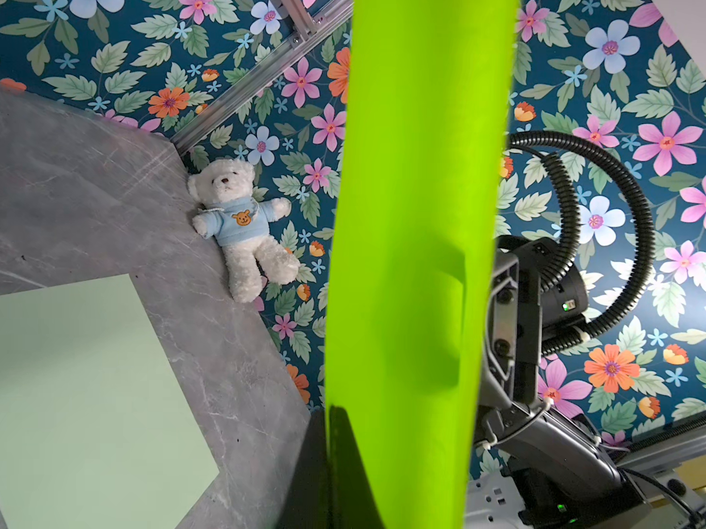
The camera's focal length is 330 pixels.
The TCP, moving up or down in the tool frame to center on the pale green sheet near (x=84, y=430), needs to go 244 mm down.
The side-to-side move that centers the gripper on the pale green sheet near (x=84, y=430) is 268 mm left.
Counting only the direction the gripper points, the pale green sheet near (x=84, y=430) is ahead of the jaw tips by 164 mm.
